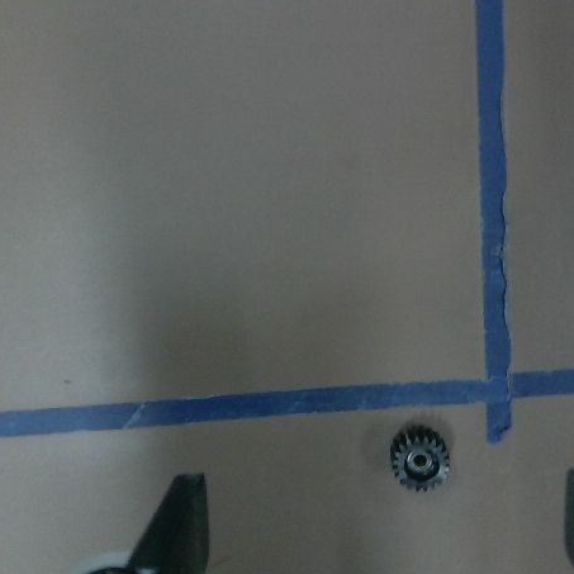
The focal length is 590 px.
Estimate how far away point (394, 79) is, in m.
0.212
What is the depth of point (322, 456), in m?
0.230
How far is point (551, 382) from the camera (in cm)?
22.6
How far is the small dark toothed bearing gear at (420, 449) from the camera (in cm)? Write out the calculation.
Real span ≈ 2.5 cm
Opposite edges: (420, 426), (420, 489)
Span in the image = 489 − 426 = 63 px
Depth = focal length × real span / span in the image = 590 × 2.5 / 63 = 23.4 cm
